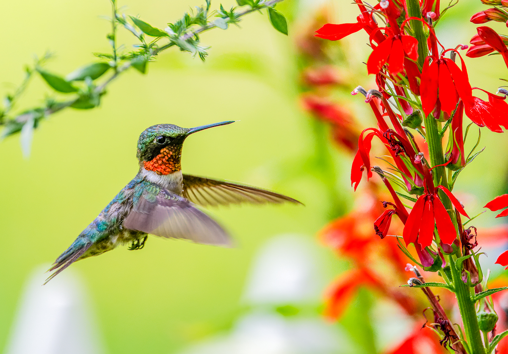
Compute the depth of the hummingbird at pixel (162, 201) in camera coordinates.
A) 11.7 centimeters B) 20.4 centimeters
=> B)
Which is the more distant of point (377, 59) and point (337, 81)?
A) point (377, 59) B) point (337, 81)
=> B)
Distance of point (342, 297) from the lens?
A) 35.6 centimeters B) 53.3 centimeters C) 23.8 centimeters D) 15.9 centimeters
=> C)
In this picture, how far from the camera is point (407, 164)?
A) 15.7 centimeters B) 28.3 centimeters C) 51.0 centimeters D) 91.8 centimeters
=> A)
